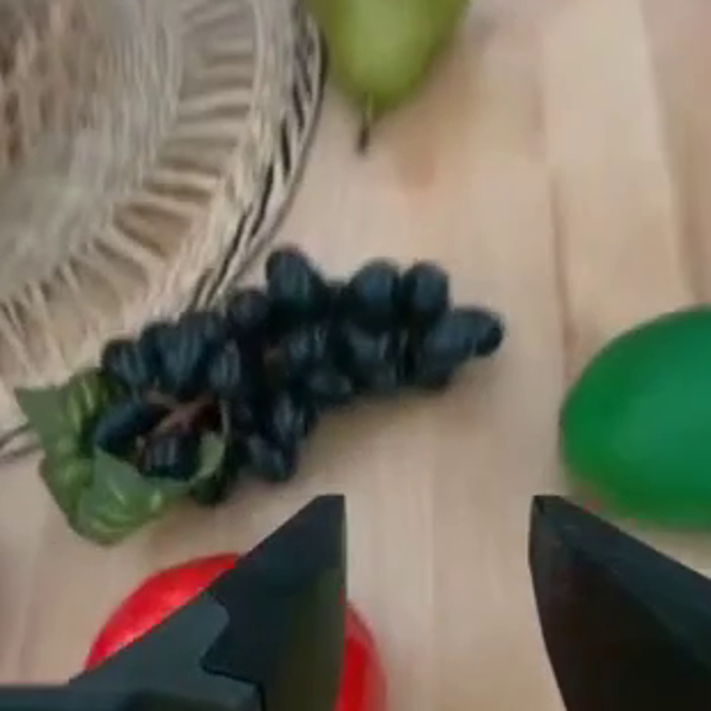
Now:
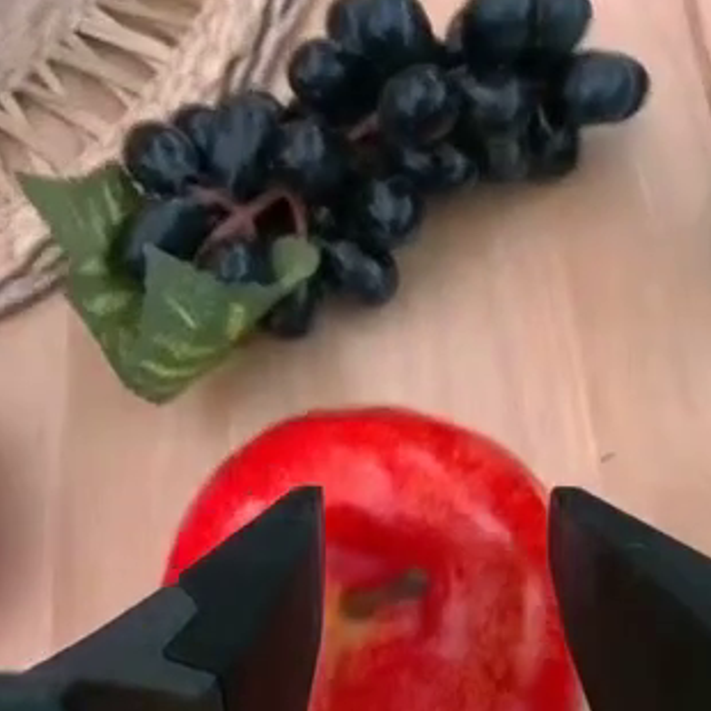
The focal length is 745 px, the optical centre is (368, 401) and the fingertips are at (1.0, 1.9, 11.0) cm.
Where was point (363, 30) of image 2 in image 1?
[277, 291]
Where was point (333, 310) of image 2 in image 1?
[246, 485]
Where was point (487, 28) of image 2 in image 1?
[364, 301]
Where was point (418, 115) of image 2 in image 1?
[304, 361]
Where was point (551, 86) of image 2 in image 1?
[418, 336]
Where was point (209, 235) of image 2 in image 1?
[154, 426]
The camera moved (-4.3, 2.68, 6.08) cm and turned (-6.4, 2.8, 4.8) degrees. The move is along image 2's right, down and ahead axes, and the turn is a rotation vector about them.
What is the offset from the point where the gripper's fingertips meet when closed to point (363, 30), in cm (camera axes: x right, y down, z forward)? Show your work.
Match in image 1: (277, 291)
Lens distortion: small
Corrected for the turn = (277, 291) rotated by (6.4, -2.8, -4.8) degrees = (225, 213)
Disparity in y = 213 − 30 = 183 px
Pixels from centre = 213 − 401 = -188 px
Depth = (focal length × move down − pixels from centre × move ahead) ÷ disparity = (745 × 2.68 − (-188) × 6.08) ÷ 183 = (1996.6 − (-1143.04)) ÷ 183 = 3139.64 ÷ 183 = 17.2 cm
Right of the camera = (x − centre x) × depth ÷ focal length = (363 − 368) × 17.2 ÷ 745 = -0.1 cm
Down from the camera = (y − centre y) × depth ÷ focal length = (30 − 401) × 17.2 ÷ 745 = -8.6 cm
Offset = (right, down, depth) − fingertips = (-0.1, -8.6, 17.2) − (1.0, 1.9, 11.0) = (-1.1, -10.5, 6.2) cm
Between the fingers? no
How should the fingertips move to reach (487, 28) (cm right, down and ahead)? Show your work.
Match in image 1: (364, 301)
Lens distortion: small
Corrected for the turn = (364, 301) rotated by (6.4, -2.8, -4.8) degrees = (315, 217)
Disparity in y = 217 − 28 = 189 px
Pixels from centre = 217 − 401 = -184 px
Depth = (focal length × move down − pixels from centre × move ahead) ÷ disparity = (745 × 2.68 − (-184) × 6.08) ÷ 189 = (1996.6 − (-1118.72)) ÷ 189 = 3115.32 ÷ 189 = 16.5 cm
Right of the camera = (x − centre x) × depth ÷ focal length = (487 − 368) × 16.5 ÷ 745 = 2.6 cm
Down from the camera = (y − centre y) × depth ÷ focal length = (28 − 401) × 16.5 ÷ 745 = -8.3 cm
Offset = (right, down, depth) − fingertips = (2.6, -8.3, 16.5) − (1.0, 1.9, 11.0) = (1.6, -10.2, 5.5) cm
Between the fingers? no
